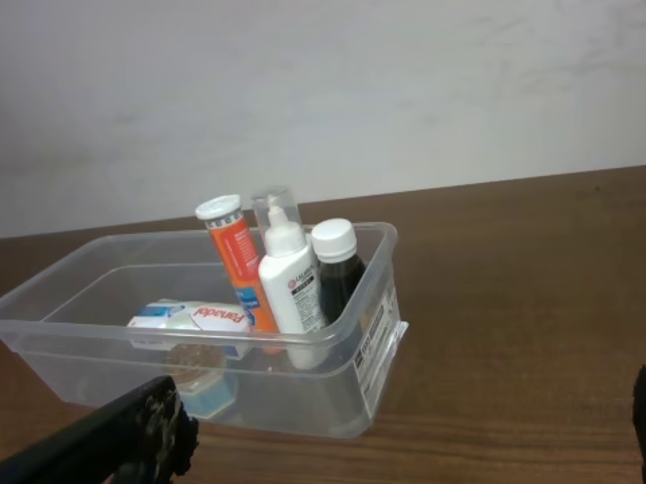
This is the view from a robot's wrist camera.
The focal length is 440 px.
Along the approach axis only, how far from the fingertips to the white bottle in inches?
Roughly 8.0 in ahead of the tips.
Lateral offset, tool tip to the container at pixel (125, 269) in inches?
It's 10.6 in left.
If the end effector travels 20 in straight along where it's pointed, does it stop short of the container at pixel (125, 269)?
no
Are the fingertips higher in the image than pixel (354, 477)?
Yes.
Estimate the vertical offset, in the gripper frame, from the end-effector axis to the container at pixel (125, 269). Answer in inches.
Move the gripper 5.4 in down.
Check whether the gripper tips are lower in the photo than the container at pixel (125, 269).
Yes.
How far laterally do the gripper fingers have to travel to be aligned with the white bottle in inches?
Close to 2.9 in left.
